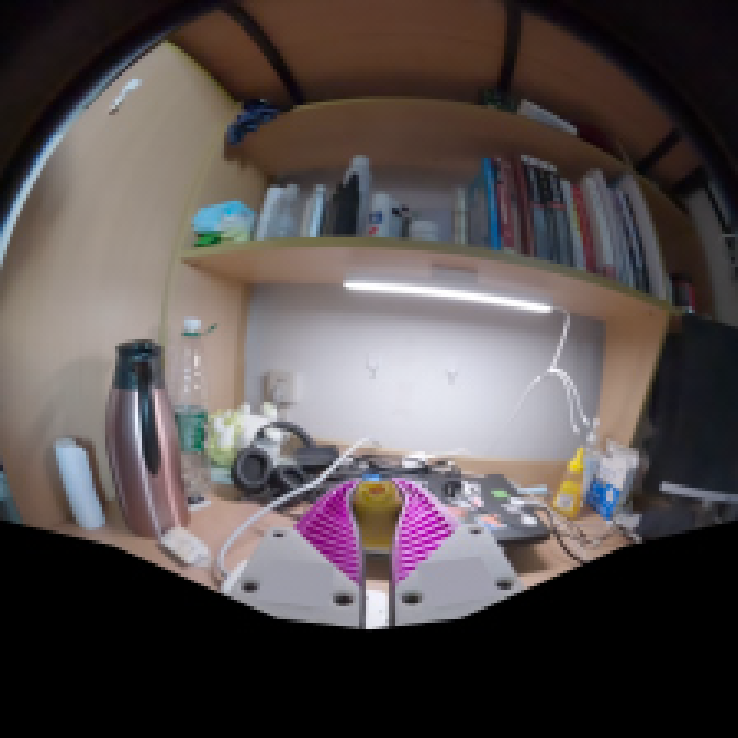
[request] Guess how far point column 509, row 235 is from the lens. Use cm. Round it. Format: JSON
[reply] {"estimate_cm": 41}
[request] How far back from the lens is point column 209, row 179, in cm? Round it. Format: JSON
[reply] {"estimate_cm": 46}
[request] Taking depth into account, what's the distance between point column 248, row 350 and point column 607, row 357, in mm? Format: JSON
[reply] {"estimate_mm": 1034}
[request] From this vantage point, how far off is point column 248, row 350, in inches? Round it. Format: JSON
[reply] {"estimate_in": 33}
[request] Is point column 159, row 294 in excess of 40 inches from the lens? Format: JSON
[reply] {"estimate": false}
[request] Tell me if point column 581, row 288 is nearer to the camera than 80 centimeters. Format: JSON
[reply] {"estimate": true}
